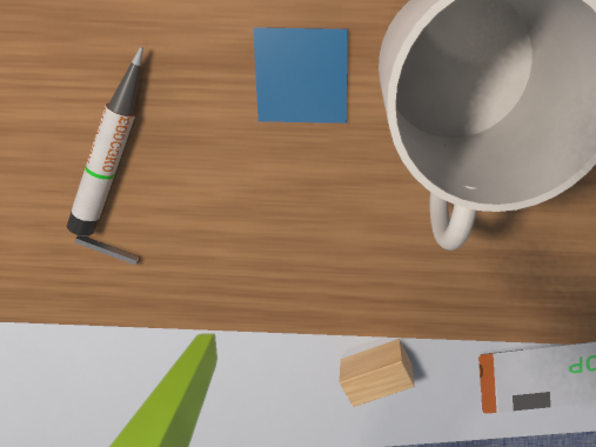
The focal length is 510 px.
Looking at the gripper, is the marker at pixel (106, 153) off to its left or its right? Left
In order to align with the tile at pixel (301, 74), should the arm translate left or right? Left
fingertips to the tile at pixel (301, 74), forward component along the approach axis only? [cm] 21 centimetres
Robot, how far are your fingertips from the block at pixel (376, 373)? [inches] 10 inches
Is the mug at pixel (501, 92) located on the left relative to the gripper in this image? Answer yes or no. No
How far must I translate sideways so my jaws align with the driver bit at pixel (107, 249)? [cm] 18 centimetres left
